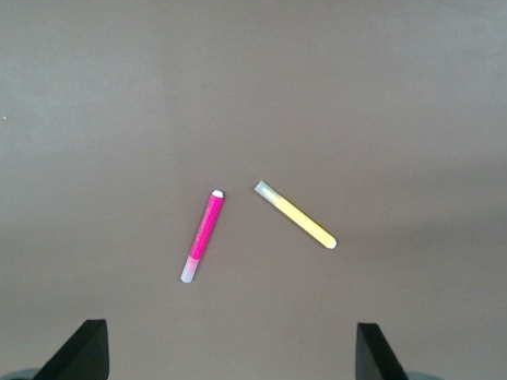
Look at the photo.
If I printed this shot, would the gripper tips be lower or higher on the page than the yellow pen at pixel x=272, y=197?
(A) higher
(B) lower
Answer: (B)
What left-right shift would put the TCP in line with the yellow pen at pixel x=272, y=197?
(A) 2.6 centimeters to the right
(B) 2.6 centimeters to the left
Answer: (A)
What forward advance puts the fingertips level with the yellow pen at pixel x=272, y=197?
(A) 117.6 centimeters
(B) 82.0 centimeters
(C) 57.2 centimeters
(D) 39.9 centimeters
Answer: (D)
